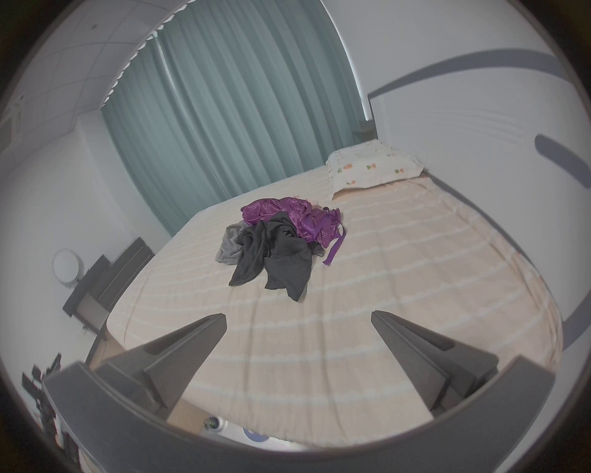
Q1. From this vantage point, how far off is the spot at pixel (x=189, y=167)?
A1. Roughly 166cm.

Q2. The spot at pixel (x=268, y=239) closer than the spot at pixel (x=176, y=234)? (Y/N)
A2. Y

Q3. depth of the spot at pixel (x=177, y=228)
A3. Maybe 238cm.

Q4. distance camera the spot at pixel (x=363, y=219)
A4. Around 51cm.

